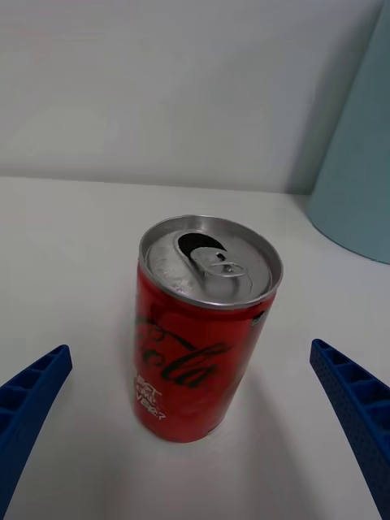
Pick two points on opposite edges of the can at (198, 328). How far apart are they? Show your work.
Actual span ~ 4.7 cm
Opposite edges: (136, 326), (260, 331)
Span in pixels = sqrt((260 - 136)**2 + (331 - 326)**2) = 124 px
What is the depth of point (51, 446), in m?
0.147
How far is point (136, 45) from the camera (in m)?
0.302
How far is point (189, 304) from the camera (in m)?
0.098
